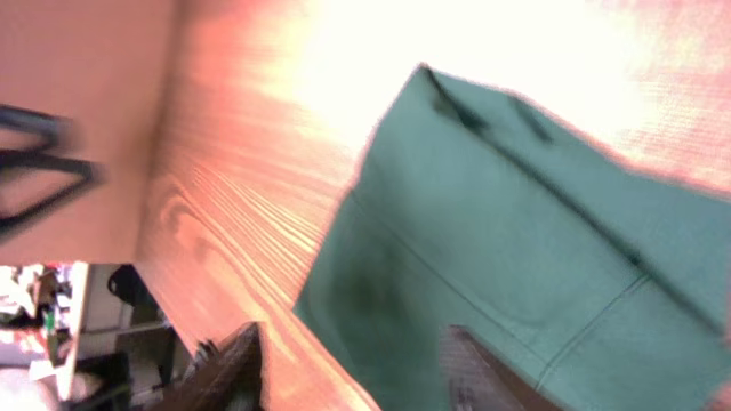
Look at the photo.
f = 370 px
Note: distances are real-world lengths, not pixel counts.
[INFO] point (279, 320) to point (653, 78) straight line: 391 mm
[INFO] estimated depth of point (484, 154): 248 mm
[INFO] point (227, 301) distance from point (229, 240): 84 mm
[INFO] range to point (653, 78): 199 mm
[INFO] point (153, 386) distance from viewpoint: 2276 mm
[INFO] point (229, 240) minus point (362, 102) depth: 163 mm
[INFO] more distant: point (279, 320) or point (227, 301): Point (227, 301)
